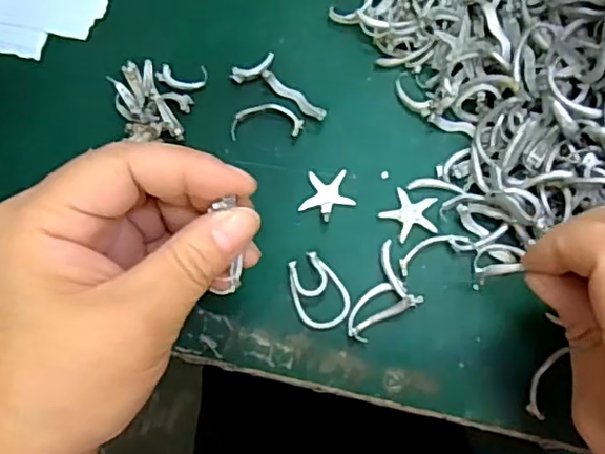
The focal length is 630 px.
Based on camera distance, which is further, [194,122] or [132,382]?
[194,122]

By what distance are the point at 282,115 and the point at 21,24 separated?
12.9 cm

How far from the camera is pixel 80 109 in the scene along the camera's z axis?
29.1cm

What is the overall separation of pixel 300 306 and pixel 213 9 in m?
0.142

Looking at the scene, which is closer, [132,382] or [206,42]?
[132,382]

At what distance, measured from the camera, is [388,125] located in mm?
280

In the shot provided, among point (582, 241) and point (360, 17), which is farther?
point (360, 17)

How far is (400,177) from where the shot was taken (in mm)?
277

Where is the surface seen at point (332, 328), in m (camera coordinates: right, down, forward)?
(0.013, 0.044, 0.268)

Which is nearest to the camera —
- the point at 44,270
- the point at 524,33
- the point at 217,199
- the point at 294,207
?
the point at 44,270

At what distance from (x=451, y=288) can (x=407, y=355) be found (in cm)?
3.4

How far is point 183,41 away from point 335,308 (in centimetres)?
14.0

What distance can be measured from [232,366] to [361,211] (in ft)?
0.286

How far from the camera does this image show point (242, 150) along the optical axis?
28.5 cm

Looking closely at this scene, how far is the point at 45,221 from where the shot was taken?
186mm

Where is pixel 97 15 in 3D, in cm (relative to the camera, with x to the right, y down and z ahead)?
(-9.4, -9.7, 30.1)

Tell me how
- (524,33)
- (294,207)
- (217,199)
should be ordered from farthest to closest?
(294,207) > (524,33) > (217,199)

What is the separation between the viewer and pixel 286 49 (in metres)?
0.291

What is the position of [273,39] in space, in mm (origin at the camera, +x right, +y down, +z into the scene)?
(-12, -84, 292)

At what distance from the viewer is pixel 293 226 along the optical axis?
0.277m

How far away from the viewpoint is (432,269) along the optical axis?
0.881 feet

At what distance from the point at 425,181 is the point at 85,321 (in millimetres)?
154

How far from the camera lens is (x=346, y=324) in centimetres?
26.7
